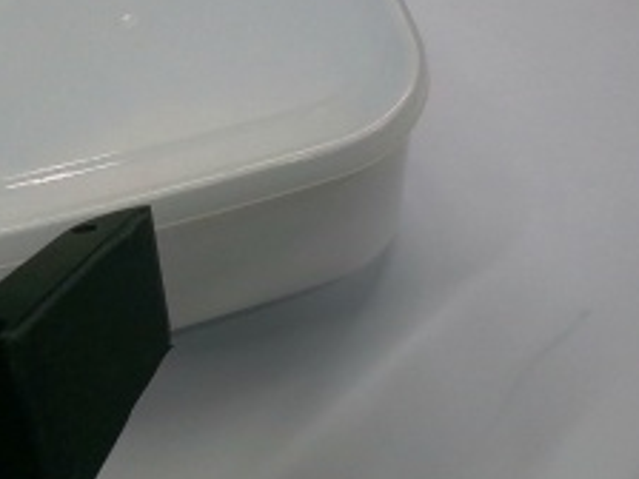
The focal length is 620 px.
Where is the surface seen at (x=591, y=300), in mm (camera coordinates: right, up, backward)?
(78, -17, -170)

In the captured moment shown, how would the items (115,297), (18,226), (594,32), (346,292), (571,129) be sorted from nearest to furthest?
(115,297) → (18,226) → (346,292) → (571,129) → (594,32)

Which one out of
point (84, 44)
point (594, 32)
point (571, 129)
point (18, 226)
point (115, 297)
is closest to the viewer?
point (115, 297)

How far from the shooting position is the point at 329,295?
17.7 cm

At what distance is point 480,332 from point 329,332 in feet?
0.137

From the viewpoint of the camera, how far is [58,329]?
7.9cm

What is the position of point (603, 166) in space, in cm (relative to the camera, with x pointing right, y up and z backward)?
(9.3, 2.4, -19.6)

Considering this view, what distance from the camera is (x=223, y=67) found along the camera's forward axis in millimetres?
137

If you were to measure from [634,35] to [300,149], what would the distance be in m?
0.175

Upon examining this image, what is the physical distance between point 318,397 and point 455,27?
154 mm

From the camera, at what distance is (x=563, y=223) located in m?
0.185

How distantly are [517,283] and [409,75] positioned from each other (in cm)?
7.5

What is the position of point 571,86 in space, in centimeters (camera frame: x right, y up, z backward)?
(9.1, 5.5, -21.6)

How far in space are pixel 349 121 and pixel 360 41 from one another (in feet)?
0.076

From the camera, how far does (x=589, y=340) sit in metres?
0.163

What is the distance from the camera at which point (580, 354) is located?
16.1 centimetres

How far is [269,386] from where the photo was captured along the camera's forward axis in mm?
163

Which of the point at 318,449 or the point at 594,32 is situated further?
the point at 594,32

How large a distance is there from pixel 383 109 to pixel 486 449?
87 millimetres

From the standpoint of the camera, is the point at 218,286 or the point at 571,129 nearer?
the point at 218,286

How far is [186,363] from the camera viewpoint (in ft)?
0.552

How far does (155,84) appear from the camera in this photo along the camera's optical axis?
0.136 metres
